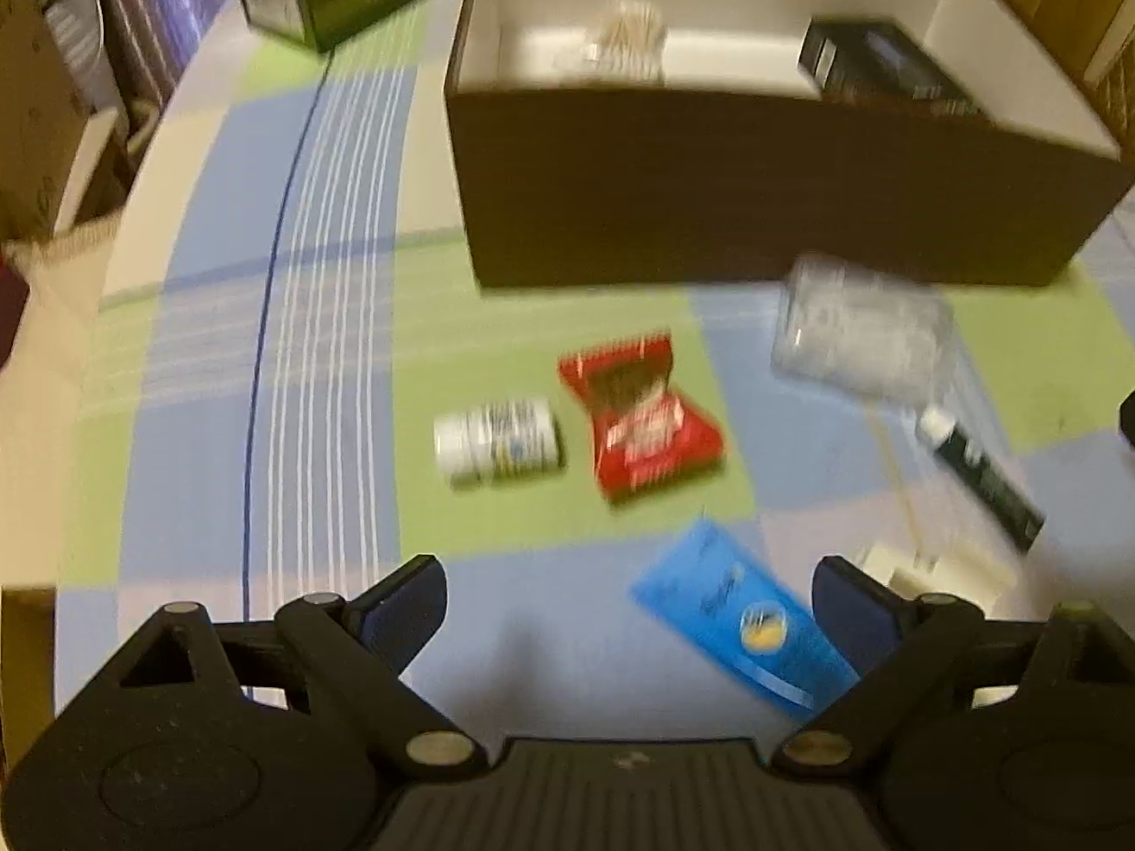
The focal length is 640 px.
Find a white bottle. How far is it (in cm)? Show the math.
Pixel: (496, 443)
Edge pixels: (434, 452), (559, 433)
Apparent size = √((559 - 434)² + (452 - 433)²) = 126 px
Real size ≈ 5.0 cm
Depth = focal length × real size / apparent size = 640 × 5.0 / 126 = 25.4 cm
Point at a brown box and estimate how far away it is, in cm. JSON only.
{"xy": [729, 205], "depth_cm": 25.8}
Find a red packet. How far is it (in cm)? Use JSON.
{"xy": [639, 421], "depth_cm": 23.8}
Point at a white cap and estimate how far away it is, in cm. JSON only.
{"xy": [935, 425], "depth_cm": 26.5}
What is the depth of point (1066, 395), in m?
0.288
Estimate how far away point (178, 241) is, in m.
0.307
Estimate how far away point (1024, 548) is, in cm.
24.2
